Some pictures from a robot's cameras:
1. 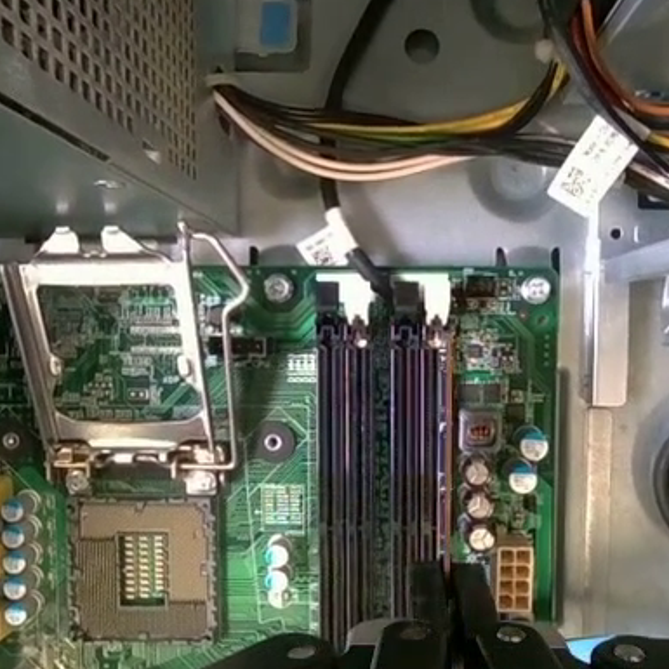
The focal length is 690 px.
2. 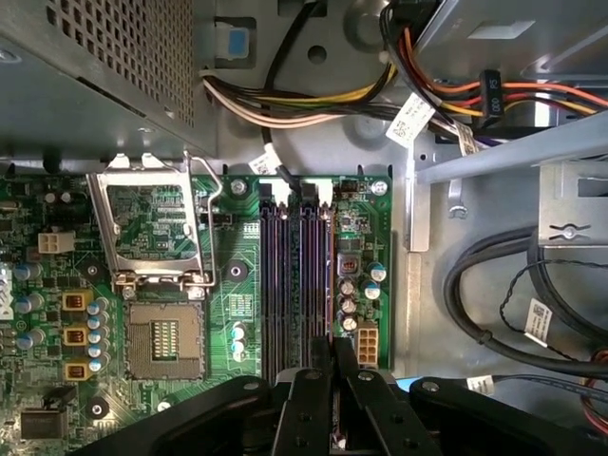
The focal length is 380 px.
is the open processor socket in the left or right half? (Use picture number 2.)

Left.

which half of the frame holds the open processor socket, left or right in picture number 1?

Left.

